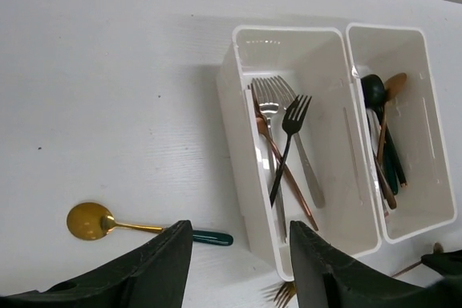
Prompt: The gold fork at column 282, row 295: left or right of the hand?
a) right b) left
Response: a

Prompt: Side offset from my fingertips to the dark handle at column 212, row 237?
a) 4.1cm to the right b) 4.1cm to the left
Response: b

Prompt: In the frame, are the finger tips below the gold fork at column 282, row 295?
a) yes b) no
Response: b

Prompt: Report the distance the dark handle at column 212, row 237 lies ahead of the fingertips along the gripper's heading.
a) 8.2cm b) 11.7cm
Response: b

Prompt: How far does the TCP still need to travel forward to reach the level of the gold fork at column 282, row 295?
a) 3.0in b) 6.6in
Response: a

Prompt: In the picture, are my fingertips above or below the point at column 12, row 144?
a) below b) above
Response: a

